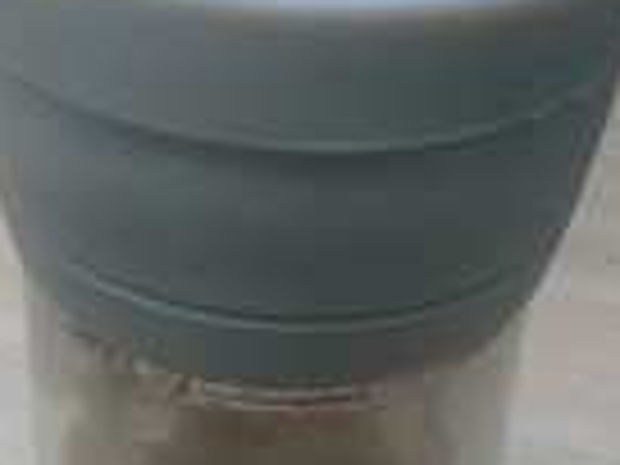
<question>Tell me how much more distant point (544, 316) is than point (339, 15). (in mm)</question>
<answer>218 mm.</answer>
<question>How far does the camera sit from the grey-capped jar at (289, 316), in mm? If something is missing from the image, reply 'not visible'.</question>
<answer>104 mm.</answer>
